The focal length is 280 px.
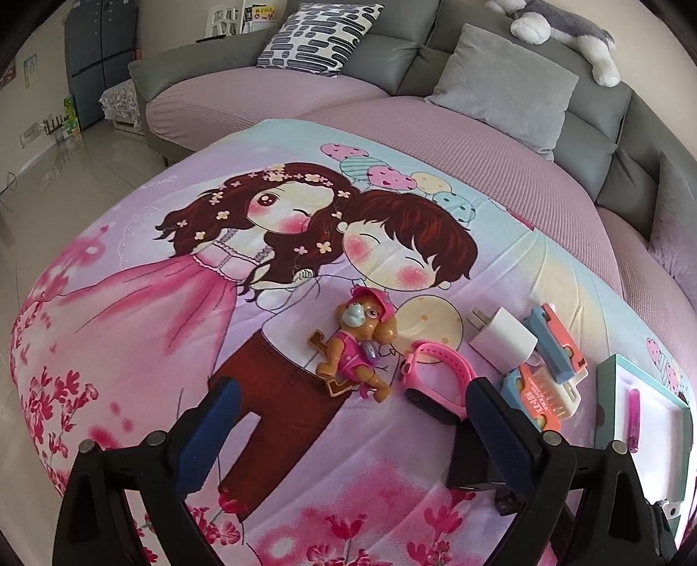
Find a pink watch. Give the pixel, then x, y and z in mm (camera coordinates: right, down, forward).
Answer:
(436,374), at (66, 68, 193)

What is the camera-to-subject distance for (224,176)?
29.1cm

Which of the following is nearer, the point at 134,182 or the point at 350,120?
the point at 350,120

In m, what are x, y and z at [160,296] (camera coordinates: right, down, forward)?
(-0.153, 0.009, 0.192)

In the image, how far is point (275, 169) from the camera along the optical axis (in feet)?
1.008

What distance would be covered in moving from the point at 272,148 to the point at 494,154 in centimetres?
43.6

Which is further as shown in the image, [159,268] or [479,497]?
[159,268]

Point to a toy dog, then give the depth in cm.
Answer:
[357, 343], 17.8 cm

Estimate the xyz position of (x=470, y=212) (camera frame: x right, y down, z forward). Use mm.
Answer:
(151, -89, 318)

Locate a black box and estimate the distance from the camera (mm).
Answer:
(471, 457), 138 mm

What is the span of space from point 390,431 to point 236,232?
21.4 centimetres

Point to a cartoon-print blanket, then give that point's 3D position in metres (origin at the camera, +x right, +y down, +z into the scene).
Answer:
(180, 307), at (-0.132, 0.017, 0.190)

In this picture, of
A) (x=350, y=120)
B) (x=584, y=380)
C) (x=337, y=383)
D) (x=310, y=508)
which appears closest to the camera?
(x=310, y=508)

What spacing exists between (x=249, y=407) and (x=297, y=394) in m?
0.033

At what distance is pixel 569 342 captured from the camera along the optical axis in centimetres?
17.5

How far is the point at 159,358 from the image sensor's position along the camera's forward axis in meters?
0.162

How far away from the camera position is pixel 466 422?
0.161 meters

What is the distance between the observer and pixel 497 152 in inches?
19.65

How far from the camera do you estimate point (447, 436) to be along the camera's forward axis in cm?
16.3

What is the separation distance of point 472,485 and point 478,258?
0.707 ft

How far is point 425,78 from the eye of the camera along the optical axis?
755 millimetres

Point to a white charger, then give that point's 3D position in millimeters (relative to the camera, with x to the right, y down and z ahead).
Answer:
(500, 336), at (113, 38, 183)
